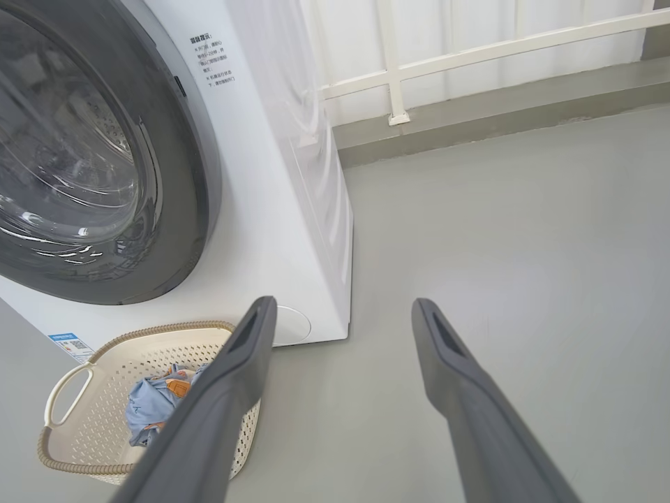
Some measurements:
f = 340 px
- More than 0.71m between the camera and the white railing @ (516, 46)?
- yes
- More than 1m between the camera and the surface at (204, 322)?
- no
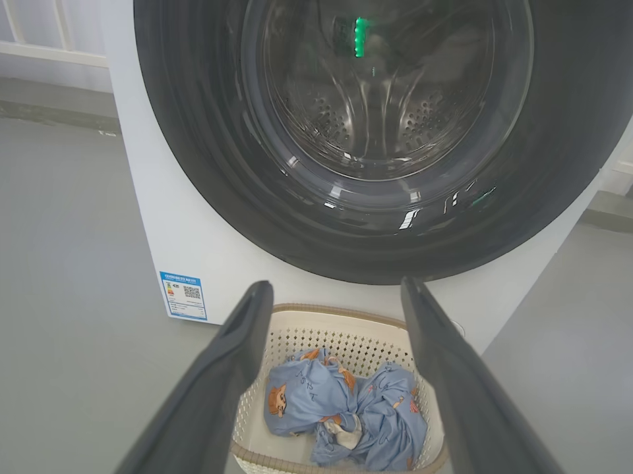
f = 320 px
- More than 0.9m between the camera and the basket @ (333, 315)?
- no
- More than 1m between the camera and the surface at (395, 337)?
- no
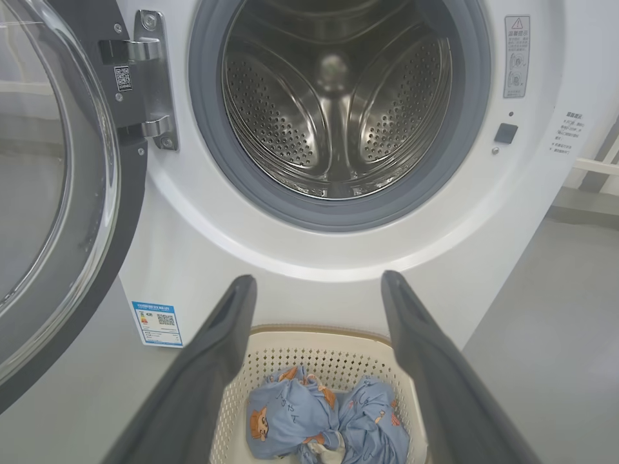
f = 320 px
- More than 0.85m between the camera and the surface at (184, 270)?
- no
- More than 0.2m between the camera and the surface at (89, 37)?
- yes
